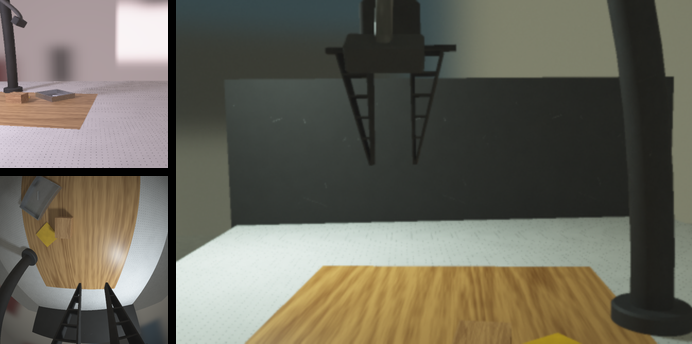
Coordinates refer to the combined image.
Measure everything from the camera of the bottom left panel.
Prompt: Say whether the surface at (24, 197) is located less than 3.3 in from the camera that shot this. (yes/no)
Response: No

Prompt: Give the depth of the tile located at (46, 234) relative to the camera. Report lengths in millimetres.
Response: 273

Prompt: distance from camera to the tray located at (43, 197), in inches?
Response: 7.5

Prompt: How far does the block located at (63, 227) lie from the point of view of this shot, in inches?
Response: 9.0

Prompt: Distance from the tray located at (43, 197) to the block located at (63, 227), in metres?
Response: 0.139

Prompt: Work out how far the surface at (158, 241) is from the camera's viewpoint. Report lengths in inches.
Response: 10.1

